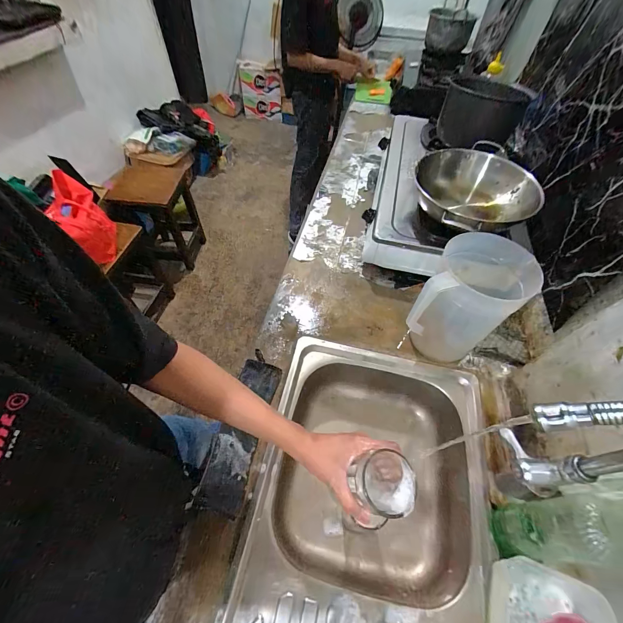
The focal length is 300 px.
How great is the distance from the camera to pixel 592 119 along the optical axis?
65.5cm

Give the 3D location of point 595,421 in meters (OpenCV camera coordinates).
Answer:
(0.185, 0.071, 0.194)

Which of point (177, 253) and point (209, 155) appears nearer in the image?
point (177, 253)

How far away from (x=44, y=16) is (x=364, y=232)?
6.758 feet

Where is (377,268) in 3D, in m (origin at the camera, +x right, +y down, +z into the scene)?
(0.179, -0.117, 0.806)

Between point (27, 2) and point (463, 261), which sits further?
point (27, 2)

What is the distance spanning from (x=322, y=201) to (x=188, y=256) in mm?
1241

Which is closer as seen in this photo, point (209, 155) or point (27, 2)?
point (27, 2)

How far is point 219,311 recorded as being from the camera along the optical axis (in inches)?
69.42

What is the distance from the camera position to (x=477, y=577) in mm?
456

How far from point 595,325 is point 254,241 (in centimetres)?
189.8

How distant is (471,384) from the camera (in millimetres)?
630

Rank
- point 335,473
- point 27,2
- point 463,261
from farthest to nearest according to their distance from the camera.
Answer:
1. point 27,2
2. point 463,261
3. point 335,473

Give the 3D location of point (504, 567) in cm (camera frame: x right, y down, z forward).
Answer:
(29.3, 38.9, 45.2)

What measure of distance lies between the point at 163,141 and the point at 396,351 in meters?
2.332

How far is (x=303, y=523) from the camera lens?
0.573 m

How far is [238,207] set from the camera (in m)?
2.432

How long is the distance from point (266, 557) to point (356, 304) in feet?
1.739

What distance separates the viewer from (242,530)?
474 mm

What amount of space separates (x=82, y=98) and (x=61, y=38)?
31.5 cm

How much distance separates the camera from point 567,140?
2.411 ft

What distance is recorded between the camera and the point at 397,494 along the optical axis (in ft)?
1.196

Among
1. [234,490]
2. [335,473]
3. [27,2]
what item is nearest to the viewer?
[335,473]
